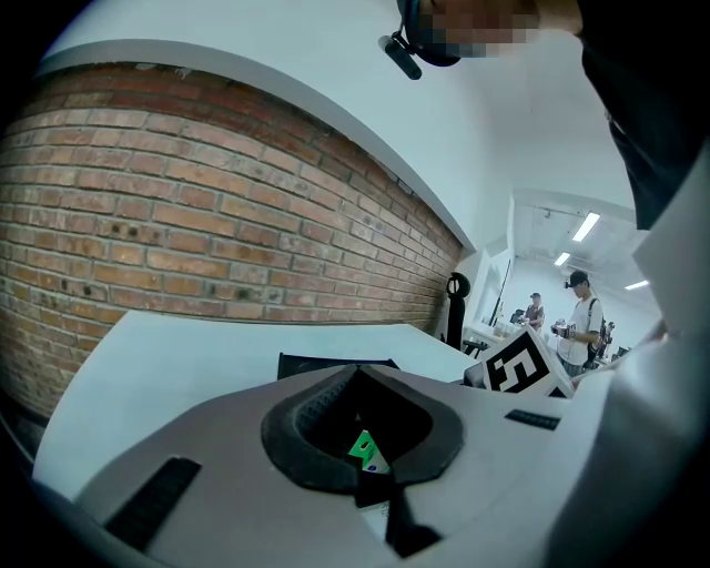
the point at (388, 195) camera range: 68.2 centimetres.
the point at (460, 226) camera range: 91.0 centimetres.
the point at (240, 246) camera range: 41.0 centimetres.
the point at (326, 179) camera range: 50.3 centimetres.
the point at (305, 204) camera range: 49.0 centimetres.
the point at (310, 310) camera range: 60.1 centimetres.
